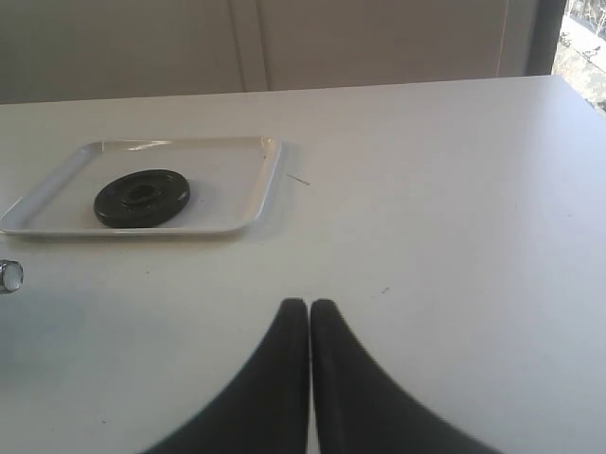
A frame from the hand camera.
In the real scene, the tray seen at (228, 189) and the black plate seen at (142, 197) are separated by 9 cm, point to point.
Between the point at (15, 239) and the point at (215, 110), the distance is 34 cm.
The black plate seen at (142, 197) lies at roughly 48 cm from the camera.
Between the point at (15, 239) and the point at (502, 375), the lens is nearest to the point at (502, 375).
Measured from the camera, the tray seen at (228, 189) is 51 cm away.
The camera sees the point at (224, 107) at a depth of 72 cm.
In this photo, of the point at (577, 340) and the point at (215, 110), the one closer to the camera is the point at (577, 340).
